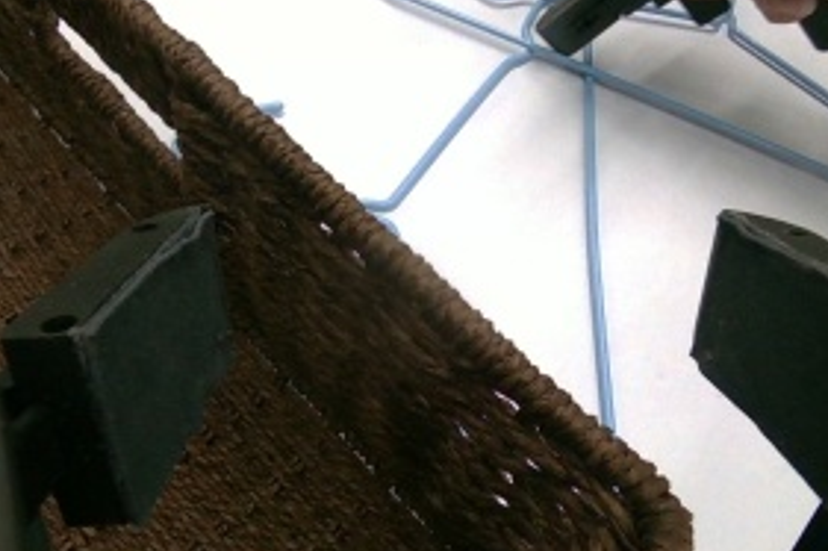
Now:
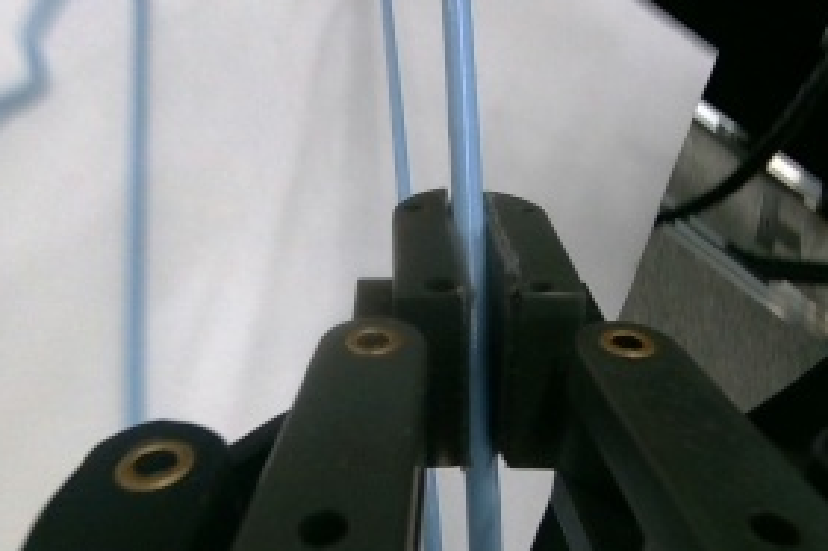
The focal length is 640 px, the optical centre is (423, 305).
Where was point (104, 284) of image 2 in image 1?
[570, 166]
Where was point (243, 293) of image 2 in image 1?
[655, 188]
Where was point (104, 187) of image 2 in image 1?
[568, 113]
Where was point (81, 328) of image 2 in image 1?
[558, 186]
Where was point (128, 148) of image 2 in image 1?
[582, 94]
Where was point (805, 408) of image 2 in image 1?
out of view
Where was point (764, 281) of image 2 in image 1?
out of view
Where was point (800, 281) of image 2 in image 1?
out of view
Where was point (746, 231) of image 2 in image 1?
out of view
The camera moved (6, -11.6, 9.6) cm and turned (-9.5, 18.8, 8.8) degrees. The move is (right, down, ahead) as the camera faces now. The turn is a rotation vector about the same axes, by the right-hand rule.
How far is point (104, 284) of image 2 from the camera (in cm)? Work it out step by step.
Same point in image 1: (570, 166)
Lens distortion: small
Corrected for the turn = (570, 166) rotated by (9.5, -18.8, -8.8) degrees = (327, 47)
Parallax in y = 47 − 284 = -237 px
Pixels from centre = 47 − 305 = -258 px
Depth = (focal length × move down − pixels from centre × move ahead) / parallax = (640 × (-11.6) − (-258) × 9.6) / (-237) = (-7424 − (-2476.8)) / (-237) = -4947.2 / (-237) = 20.9 cm
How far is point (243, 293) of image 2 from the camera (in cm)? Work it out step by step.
Same point in image 1: (655, 188)
Lens distortion: small
Corrected for the turn = (655, 188) rotated by (9.5, -18.8, -8.8) degrees = (413, 65)
Parallax in y = 65 − 293 = -228 px
Pixels from centre = 65 − 305 = -240 px
Depth = (focal length × move down − pixels from centre × move ahead) / parallax = (640 × (-11.6) − (-240) × 9.6) / (-228) = (-7424 − (-2304)) / (-228) = -5120 / (-228) = 22.5 cm
